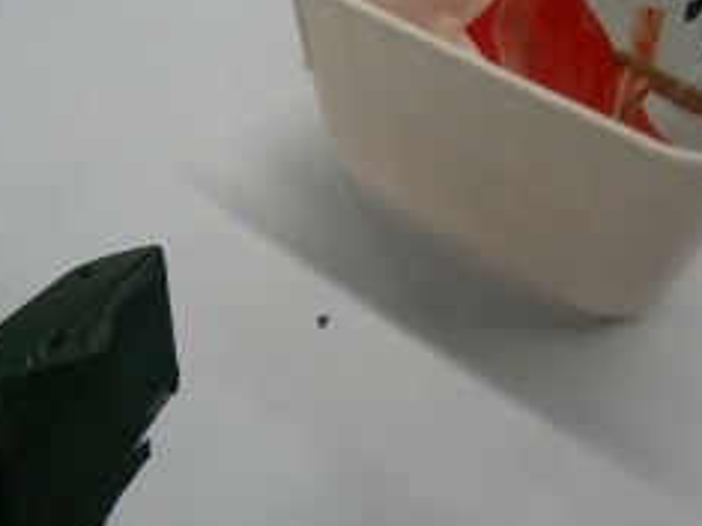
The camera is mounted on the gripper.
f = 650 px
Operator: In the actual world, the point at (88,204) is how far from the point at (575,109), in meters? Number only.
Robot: 0.188
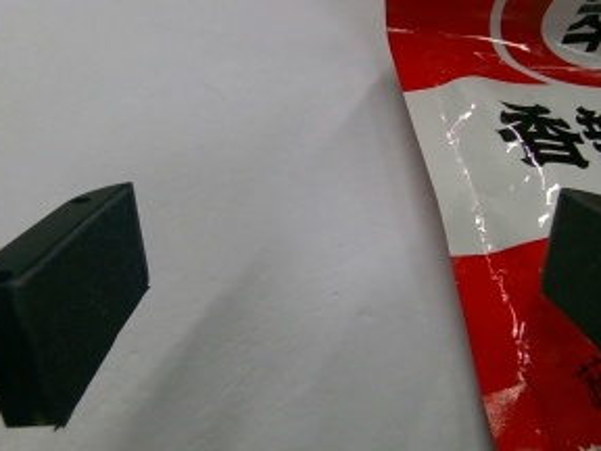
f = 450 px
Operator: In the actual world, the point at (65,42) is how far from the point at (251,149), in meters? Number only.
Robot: 0.097
